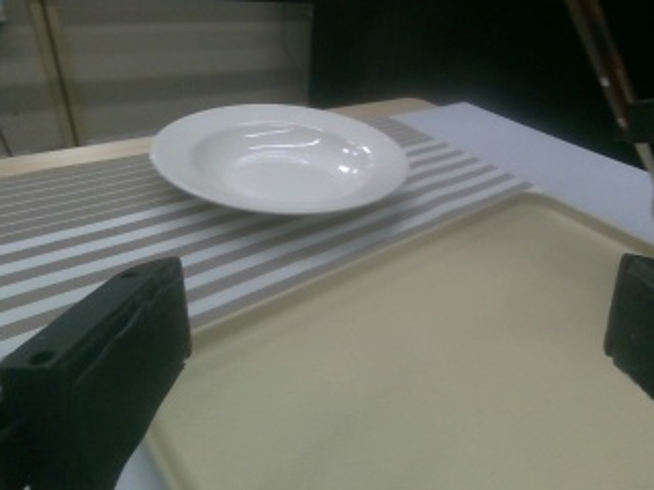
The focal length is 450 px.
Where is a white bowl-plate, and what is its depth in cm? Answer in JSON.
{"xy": [266, 158], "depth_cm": 42.0}
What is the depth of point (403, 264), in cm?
31.3
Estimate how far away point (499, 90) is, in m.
0.970
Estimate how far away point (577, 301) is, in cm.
30.5
